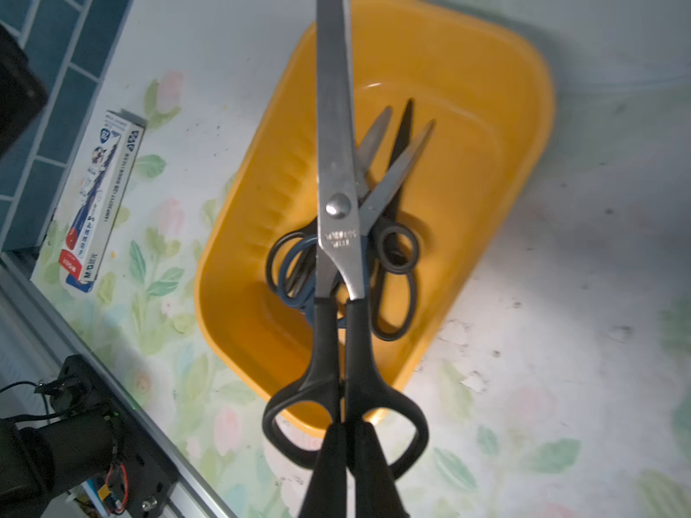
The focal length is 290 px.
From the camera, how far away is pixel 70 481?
0.886 ft

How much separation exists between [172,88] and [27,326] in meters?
0.360

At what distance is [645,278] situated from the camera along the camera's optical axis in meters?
0.185

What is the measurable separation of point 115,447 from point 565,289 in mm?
442

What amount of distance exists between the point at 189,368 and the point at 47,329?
241 mm

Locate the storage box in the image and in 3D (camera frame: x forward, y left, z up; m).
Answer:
(484,111), at (0.212, -0.100, 0.098)

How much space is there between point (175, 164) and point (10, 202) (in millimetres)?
264

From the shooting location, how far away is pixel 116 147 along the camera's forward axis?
326 millimetres

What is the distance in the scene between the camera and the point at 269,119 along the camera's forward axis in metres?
0.204

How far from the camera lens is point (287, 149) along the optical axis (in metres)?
0.228

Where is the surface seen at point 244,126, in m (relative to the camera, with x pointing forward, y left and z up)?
(0.290, 0.100, 0.122)

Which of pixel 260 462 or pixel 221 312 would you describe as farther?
pixel 260 462

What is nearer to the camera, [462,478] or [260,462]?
[462,478]

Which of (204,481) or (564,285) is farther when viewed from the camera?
(204,481)

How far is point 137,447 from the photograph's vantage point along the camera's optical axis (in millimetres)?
302

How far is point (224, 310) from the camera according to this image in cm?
23.3

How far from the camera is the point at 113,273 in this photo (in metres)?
0.338

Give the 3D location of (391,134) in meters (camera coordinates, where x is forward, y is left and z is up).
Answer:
(0.238, -0.037, 0.094)
